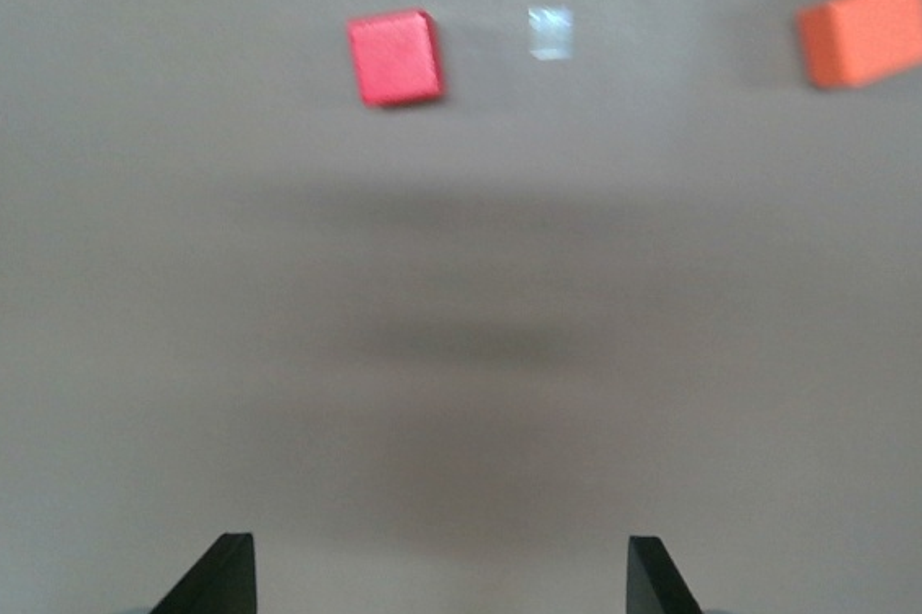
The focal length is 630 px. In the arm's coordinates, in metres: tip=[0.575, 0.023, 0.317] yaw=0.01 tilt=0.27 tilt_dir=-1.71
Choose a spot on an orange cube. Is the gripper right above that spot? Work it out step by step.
Orange cube: at (867, 35)
Where the gripper would land: (485, 241)
Error right in the image ≈ 0.230 m
Error up in the image ≈ 0.134 m
Image right, in the arm's axes = (cos(yaw), sin(yaw)) = (cos(0.01), sin(0.01)) = (1.000, 0.010)
Image up, in the arm's axes = (-sin(yaw), cos(yaw)) = (-0.010, 1.000)
Move = error right · image right + error up · image up = 0.230 · (1.000, 0.010) + 0.134 · (-0.010, 1.000) = (0.229, 0.136) m
Goal = tip + move = (0.575, 0.023) + (0.229, 0.136) = (0.804, 0.159) m
Distance to move = √(0.229² + 0.136²) = 0.266 m
Lined up (within 0.02 m)? 0.266 ≥ 0.02, so no
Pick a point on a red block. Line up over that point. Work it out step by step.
Red block: at (397, 43)
Where the gripper would land: (485, 241)
Error right in the image ≈ -0.050 m
Error up in the image ≈ 0.135 m
Image right, in the arm's axes = (cos(yaw), sin(yaw)) = (cos(0.01), sin(0.01)) = (1.000, 0.010)
Image up, in the arm's axes = (-sin(yaw), cos(yaw)) = (-0.010, 1.000)
Move = error right · image right + error up · image up = -0.050 · (1.000, 0.010) + 0.135 · (-0.010, 1.000) = (-0.051, 0.135) m
Goal = tip + move = (0.575, 0.023) + (-0.051, 0.135) = (0.524, 0.158) m
Distance to move = √((-0.051)² + 0.135²) = 0.144 m
Lined up before the move (within 0.02 m)? 0.144 ≥ 0.02, so no
